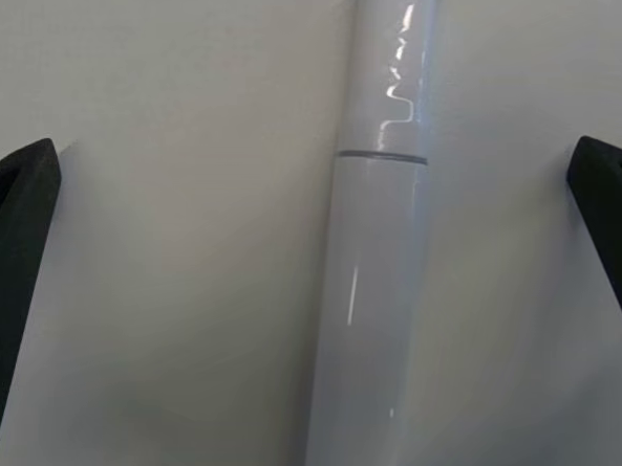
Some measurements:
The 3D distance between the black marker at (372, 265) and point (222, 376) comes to 0.04 meters.
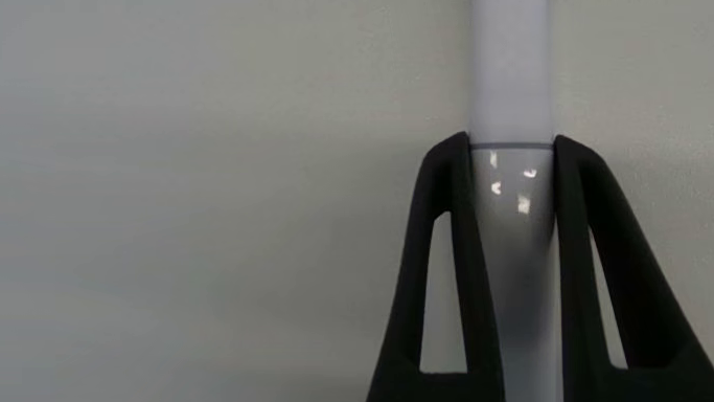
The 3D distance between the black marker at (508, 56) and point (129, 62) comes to 0.09 meters.
